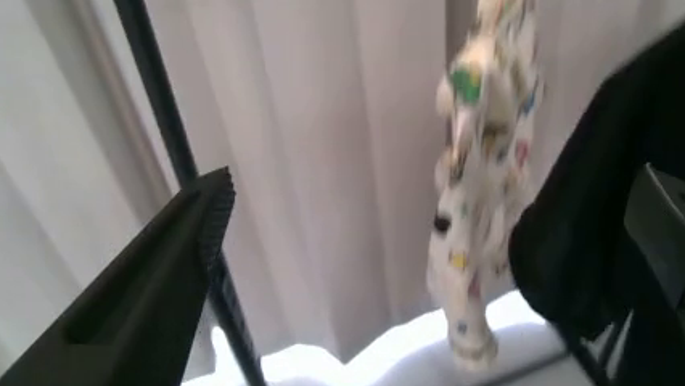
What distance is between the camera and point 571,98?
105.3 centimetres

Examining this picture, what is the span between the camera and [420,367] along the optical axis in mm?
1282

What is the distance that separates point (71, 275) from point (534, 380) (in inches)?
41.44

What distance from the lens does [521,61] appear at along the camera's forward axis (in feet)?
1.73

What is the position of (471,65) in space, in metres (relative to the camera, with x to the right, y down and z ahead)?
(0.110, -0.109, 0.443)

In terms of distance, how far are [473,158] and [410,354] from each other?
3.115 ft

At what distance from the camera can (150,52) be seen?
0.44 m

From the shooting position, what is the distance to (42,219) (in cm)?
98.7

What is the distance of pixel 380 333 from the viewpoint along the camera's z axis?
1338 millimetres

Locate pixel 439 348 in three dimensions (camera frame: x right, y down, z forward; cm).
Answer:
(24.4, 39.0, 130.2)

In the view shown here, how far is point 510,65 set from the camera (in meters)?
0.49

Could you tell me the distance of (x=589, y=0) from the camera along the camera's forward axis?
937mm

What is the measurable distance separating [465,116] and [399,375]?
0.97 metres

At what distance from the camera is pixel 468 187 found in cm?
46.6

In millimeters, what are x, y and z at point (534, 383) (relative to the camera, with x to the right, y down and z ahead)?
(466, 463, 1235)
